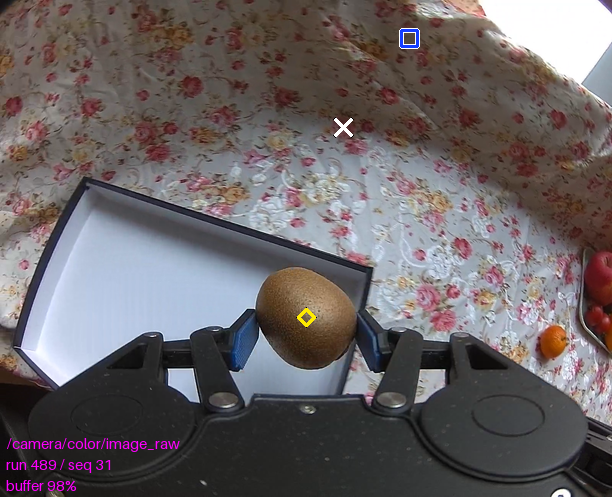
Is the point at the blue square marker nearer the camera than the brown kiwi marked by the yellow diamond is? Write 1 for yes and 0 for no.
0

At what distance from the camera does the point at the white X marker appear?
Somewhere near 13.1 inches.

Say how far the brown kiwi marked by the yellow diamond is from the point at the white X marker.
It's about 11.1 inches.

